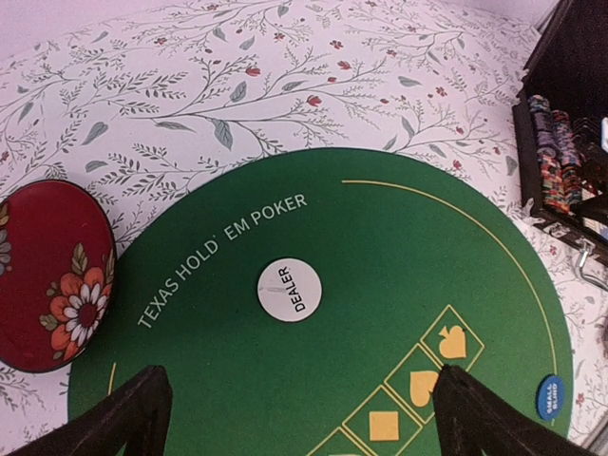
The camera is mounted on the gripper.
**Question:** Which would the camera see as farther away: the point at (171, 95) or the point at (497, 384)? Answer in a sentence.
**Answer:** In terms of distance to the camera, between the point at (171, 95) and the point at (497, 384) the larger belongs to the point at (171, 95).

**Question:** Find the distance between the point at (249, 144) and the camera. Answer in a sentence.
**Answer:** In camera coordinates, the point at (249, 144) has a depth of 280 millimeters.

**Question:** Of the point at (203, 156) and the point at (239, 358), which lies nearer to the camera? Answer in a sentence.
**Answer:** In this photo, of the point at (203, 156) and the point at (239, 358), the one closer to the camera is the point at (239, 358).

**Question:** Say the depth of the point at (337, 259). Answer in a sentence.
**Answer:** The photo places the point at (337, 259) at a depth of 251 millimeters.

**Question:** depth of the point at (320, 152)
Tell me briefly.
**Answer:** The depth of the point at (320, 152) is 287 millimeters.

